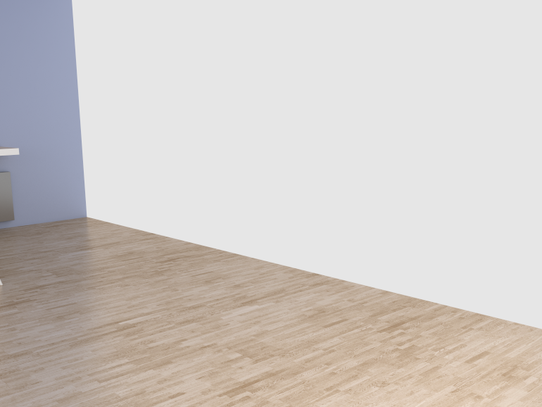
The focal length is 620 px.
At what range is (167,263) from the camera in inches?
191

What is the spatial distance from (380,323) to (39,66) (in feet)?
15.8

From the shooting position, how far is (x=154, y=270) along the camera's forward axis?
15.1ft

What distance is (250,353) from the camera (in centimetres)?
300

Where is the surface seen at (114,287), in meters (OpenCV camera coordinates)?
(-1.06, 0.57, 4.17)

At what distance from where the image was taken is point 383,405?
2.47 metres

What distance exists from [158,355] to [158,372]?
20cm

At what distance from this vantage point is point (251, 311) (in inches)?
143

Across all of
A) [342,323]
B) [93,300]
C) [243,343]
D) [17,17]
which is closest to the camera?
[243,343]

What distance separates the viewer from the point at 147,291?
4082mm

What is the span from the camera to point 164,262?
487 cm

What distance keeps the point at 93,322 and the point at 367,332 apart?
1.52 m

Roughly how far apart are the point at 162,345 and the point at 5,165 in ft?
13.4

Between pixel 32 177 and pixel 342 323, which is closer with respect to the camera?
pixel 342 323

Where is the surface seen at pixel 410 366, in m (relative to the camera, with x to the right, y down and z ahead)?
(0.64, 0.74, 2.84)

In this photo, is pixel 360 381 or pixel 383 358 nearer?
pixel 360 381

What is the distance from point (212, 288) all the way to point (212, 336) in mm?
899

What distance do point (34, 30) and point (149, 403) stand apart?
5.12m

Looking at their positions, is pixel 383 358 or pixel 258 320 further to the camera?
pixel 258 320

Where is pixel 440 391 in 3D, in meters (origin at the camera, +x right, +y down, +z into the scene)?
(0.71, 0.78, 2.58)

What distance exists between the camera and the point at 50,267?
4.75m

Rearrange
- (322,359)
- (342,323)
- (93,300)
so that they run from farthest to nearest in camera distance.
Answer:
1. (93,300)
2. (342,323)
3. (322,359)

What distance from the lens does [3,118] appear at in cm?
632
